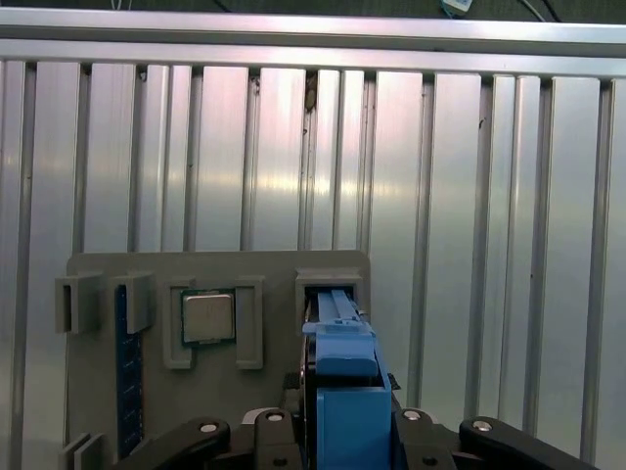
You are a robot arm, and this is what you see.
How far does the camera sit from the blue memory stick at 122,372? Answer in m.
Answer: Approx. 0.240 meters
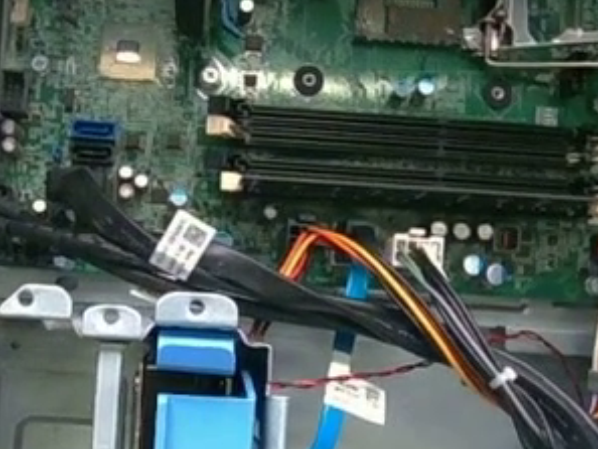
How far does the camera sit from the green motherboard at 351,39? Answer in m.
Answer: Approx. 0.328 meters
